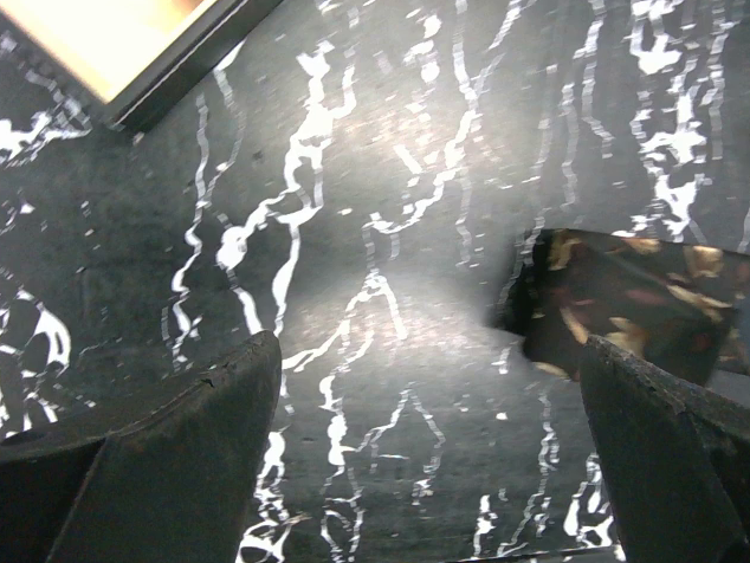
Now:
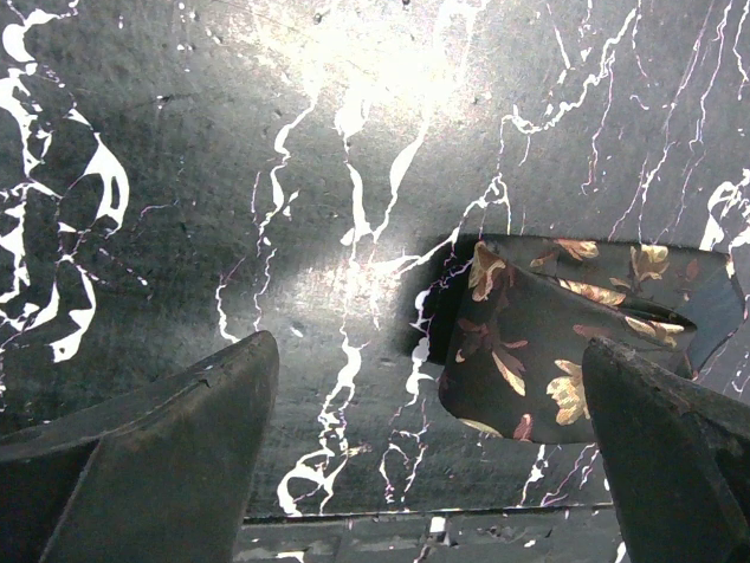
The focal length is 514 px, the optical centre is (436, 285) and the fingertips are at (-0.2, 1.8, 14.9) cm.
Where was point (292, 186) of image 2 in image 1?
[194, 314]
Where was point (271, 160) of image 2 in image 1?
[172, 298]
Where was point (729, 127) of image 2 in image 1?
[604, 183]
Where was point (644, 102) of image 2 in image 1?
[503, 182]
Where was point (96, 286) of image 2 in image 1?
[57, 412]
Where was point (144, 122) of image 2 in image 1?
[71, 290]
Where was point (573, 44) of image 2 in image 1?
[415, 153]
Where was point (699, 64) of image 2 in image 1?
[551, 138]
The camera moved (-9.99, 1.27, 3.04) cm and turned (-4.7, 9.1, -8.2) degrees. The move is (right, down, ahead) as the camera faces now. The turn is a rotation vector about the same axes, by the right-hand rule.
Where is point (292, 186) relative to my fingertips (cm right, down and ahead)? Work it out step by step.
Match in image 1: (194, 314)
Lens distortion: small
Without the rotation = (194, 314) rotated by (4.7, -9.1, 8.2) degrees = (86, 228)
Disparity in x = 86 − 292 = -206 px
Pixels from centre = 86 − 436 = -350 px
Depth = (focal length × move right − pixels from centre × move ahead) / disparity = (514 × (-9.99) − (-350) × 3.04) / (-206) = (-5134.86 − (-1064)) / (-206) = -4070.86 / (-206) = 19.8 cm
Right of the camera = (x − centre x) × depth / focal length = (292 − 436) × 19.8 / 514 = -5.5 cm
Down from the camera = (y − centre y) × depth / focal length = (186 − 285) × 19.8 / 514 = -3.8 cm
Offset = (right, down, depth) − fingertips = (-5.5, -3.8, 19.8) − (-0.2, 1.8, 14.9) = (-5.3, -5.6, 4.9) cm
Between the fingers? no
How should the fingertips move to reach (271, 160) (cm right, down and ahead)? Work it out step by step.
Match in image 1: (172, 298)
Lens distortion: small
Without the rotation = (172, 298) rotated by (4.7, -9.1, 8.2) degrees = (61, 207)
Disparity in x = 61 − 271 = -210 px
Pixels from centre = 61 − 436 = -375 px
Depth = (focal length × move right − pixels from centre × move ahead) / disparity = (514 × (-9.99) − (-375) × 3.04) / (-210) = (-5134.86 − (-1140)) / (-210) = -3994.86 / (-210) = 19.0 cm
Right of the camera = (x − centre x) × depth / focal length = (271 − 436) × 19.0 / 514 = -6.1 cm
Down from the camera = (y − centre y) × depth / focal length = (160 − 285) × 19.0 / 514 = -4.6 cm
Offset = (right, down, depth) − fingertips = (-6.1, -4.6, 19.0) − (-0.2, 1.8, 14.9) = (-5.9, -6.4, 4.1) cm
Between the fingers? no
